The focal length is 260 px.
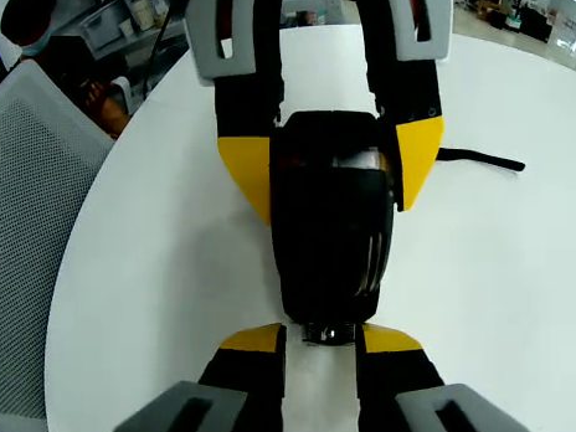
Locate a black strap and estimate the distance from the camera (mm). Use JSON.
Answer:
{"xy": [482, 159], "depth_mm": 167}

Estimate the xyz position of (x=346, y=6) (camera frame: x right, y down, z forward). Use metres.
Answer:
(0.655, -2.633, 2.449)

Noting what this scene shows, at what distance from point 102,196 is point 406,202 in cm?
27.3

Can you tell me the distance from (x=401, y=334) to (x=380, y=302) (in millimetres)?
48

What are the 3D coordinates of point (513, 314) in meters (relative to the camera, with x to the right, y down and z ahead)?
(0.135, 0.065, 0.107)

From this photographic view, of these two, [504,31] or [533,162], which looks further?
[504,31]

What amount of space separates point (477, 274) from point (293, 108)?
21.2 centimetres

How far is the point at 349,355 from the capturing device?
122 millimetres

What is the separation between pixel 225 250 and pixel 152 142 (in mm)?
171

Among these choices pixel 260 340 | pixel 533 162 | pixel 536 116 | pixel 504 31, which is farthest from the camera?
pixel 504 31

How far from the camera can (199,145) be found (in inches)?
9.09

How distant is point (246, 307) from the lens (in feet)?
0.478

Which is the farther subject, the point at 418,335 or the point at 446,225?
the point at 446,225

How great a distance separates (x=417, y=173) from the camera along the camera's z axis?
0.101 metres

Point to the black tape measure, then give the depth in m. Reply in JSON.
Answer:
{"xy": [332, 230], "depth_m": 0.085}

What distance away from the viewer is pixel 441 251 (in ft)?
0.463

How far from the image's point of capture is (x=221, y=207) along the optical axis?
187mm

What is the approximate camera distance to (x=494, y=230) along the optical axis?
13.9cm

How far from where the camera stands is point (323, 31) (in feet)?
1.169
